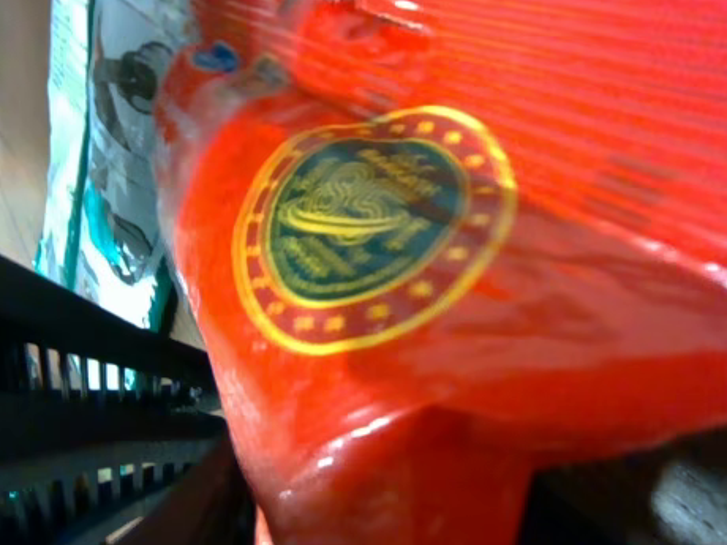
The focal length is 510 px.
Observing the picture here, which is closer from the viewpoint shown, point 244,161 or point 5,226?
point 244,161

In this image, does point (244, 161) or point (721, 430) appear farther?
point (244, 161)

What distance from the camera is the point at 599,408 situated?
6.3 cm

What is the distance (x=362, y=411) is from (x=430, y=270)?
2.1cm

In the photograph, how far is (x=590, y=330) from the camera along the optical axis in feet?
0.21

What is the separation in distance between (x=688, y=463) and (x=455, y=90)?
0.06 meters

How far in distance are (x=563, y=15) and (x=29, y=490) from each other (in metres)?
0.13

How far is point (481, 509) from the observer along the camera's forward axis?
2.61 inches

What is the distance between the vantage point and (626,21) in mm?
64

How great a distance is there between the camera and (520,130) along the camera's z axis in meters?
0.07

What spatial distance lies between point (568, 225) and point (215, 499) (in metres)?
0.06

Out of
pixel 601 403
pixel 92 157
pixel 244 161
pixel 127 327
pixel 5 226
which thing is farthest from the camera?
pixel 5 226

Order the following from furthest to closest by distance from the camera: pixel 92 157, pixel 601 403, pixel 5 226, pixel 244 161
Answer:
pixel 5 226, pixel 92 157, pixel 244 161, pixel 601 403

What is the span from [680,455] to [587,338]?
0.068 ft

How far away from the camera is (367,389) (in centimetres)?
6.6

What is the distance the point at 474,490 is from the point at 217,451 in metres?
0.04

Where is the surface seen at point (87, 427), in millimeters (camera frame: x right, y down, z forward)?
(-56, 32, 102)

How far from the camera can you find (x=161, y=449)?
11.0 centimetres

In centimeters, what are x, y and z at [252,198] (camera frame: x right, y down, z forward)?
(-1.9, -1.3, 8.6)

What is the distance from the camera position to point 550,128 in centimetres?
7.1

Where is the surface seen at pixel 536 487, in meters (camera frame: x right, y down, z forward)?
(0.022, 0.027, 0.066)

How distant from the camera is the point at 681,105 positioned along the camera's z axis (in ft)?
0.20

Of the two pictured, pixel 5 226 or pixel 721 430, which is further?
pixel 5 226
